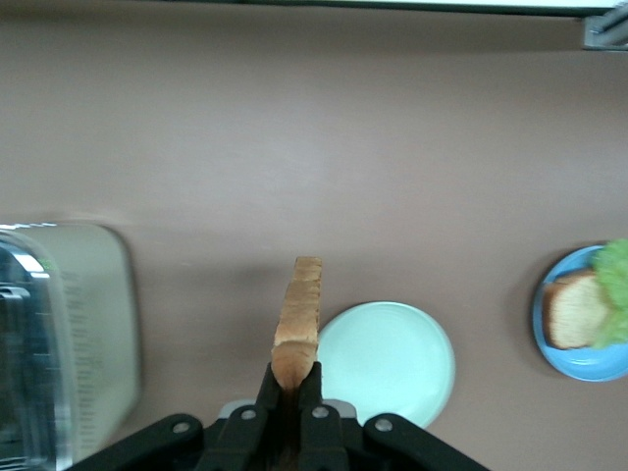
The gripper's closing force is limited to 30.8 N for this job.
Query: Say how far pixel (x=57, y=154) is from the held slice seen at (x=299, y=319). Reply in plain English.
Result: Around 45.8 cm, point to point.
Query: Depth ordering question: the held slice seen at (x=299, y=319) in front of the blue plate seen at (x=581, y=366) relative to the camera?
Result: yes
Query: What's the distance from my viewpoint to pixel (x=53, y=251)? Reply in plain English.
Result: About 32.8 cm from the camera.
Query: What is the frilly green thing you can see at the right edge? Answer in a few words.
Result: A lettuce leaf
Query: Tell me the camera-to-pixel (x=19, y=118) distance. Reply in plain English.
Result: Roughly 46.1 cm from the viewpoint.
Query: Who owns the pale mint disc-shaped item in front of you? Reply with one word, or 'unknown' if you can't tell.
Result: Unknown
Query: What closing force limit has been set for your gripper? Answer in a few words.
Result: 30.8 N
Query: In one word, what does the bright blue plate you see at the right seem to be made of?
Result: Plastic
